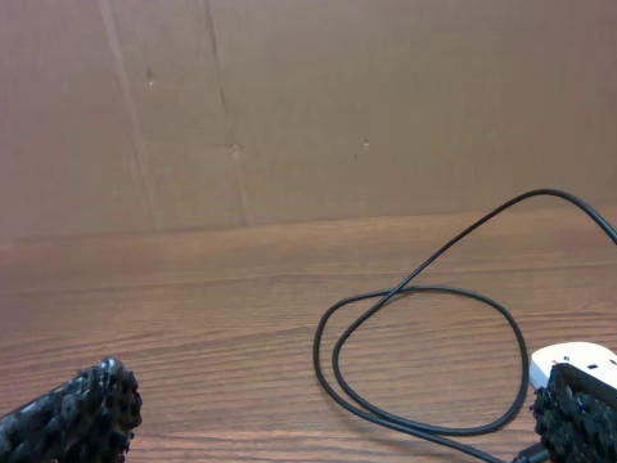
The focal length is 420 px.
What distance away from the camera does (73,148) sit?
2.129 ft

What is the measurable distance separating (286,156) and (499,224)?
0.318 meters

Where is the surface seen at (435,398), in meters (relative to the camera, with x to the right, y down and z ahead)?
(0.097, 0.127, 0.310)

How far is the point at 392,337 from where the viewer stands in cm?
37.9

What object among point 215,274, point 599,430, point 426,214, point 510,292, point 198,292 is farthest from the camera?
point 426,214

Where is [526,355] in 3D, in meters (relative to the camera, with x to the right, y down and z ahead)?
(0.183, 0.104, 0.334)

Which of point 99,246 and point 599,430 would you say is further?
point 99,246

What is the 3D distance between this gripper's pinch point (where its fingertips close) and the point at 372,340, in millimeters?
297

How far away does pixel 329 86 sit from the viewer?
568 mm

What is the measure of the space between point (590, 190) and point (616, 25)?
0.222 metres

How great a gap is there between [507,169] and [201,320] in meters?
0.460

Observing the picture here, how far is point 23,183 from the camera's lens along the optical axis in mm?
681

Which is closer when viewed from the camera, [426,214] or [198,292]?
[198,292]

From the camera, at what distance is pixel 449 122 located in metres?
0.566

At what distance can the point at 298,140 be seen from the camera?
60.3cm

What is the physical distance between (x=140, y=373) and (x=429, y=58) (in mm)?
494

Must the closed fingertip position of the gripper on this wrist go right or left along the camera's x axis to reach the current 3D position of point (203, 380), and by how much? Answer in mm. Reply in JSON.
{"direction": "left", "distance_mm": 97}

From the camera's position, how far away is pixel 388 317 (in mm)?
408

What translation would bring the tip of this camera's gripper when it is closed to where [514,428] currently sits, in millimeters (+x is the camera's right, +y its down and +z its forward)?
(135, 102, 182)

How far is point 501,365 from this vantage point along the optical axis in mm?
329

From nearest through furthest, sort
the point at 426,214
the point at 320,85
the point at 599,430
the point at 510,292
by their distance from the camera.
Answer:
the point at 599,430, the point at 510,292, the point at 320,85, the point at 426,214

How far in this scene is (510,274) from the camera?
1.463 ft

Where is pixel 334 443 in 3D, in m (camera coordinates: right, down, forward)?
(0.019, 0.148, 0.290)

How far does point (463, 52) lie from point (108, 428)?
573mm

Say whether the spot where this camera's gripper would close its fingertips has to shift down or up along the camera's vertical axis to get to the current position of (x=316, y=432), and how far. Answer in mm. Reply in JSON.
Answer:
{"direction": "down", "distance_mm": 110}

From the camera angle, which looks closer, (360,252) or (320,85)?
(360,252)

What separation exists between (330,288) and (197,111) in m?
0.327
